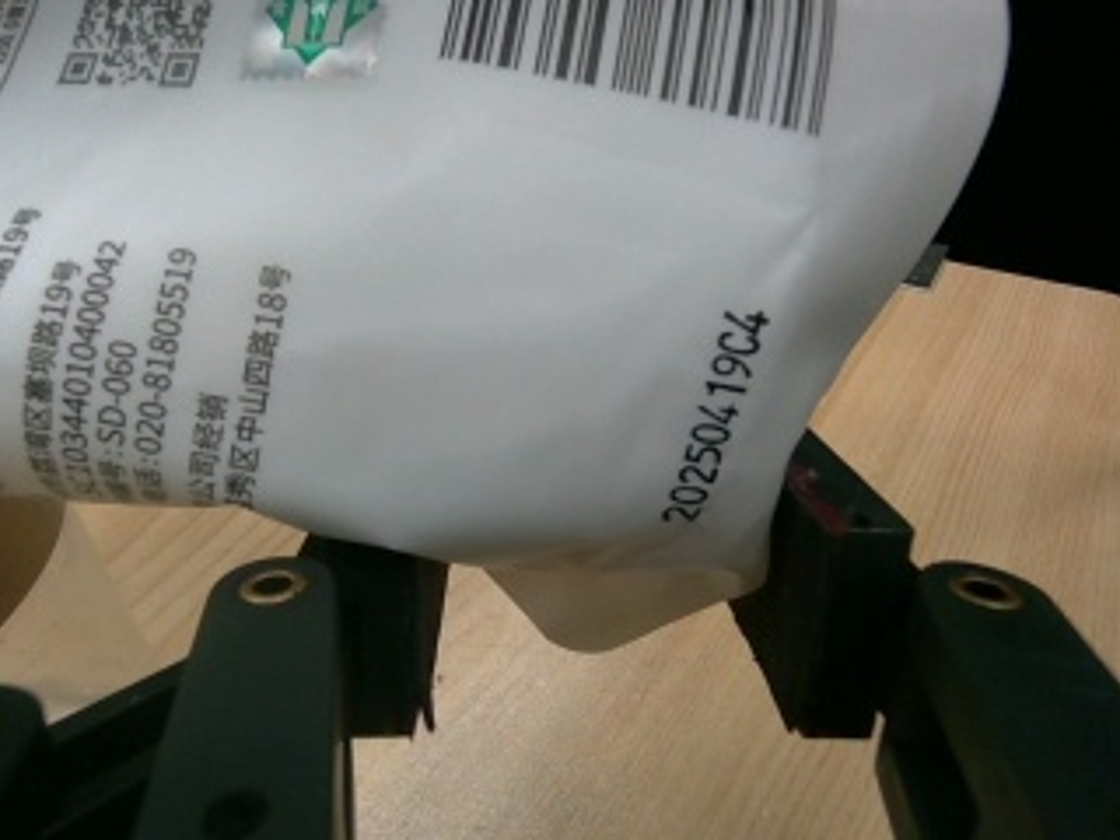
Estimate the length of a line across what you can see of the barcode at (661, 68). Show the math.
Real size: about 2.7 cm
Endpoints: (502, 68), (827, 68)
Size in the image = 827 - 502 = 325 px
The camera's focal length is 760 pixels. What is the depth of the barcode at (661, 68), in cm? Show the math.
Distance = focal length * real size / size in the image = 760 * 2.7 / 325 = 6.3 cm
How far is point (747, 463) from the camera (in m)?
0.070
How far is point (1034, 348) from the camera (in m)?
0.284
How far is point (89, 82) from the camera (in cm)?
7.1
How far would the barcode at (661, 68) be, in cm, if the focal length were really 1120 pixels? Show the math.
Distance = focal length * real size / size in the image = 1120 * 2.7 / 325 = 9.3 cm
